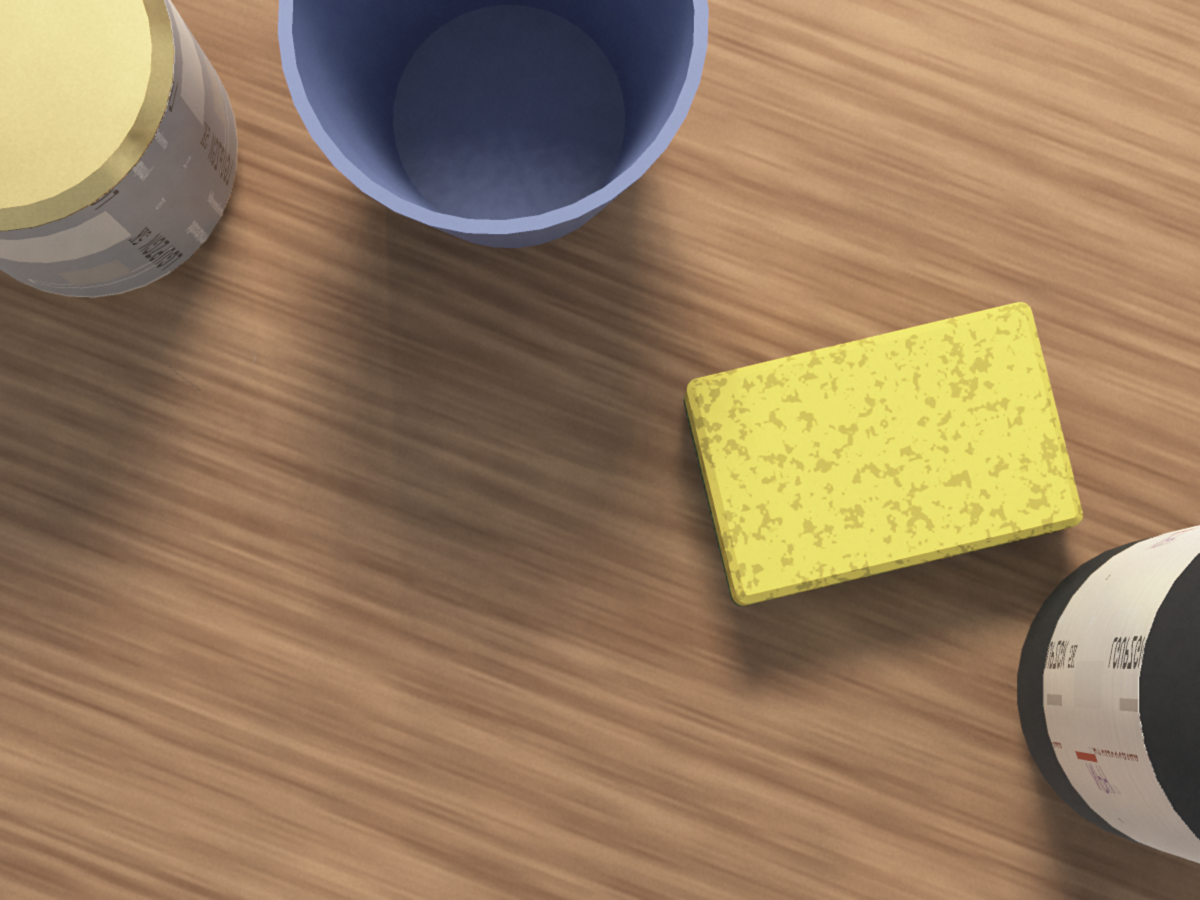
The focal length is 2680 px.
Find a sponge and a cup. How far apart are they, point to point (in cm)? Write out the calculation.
Sponge: pixel (881, 454), depth: about 63.8 cm
Cup: pixel (493, 103), depth: about 67.0 cm
Offset across the image: about 12.8 cm
Depth offset = 67.0 - 63.8 = 3.2 cm
Straight-line distance = sqrt(offset across the image^2 + depth offset^2) = sqrt(12.8^2 + 3.2^2) = 13.2 cm
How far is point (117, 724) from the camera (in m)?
0.661
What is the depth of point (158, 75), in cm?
56.4
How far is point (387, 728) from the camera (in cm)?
66.1
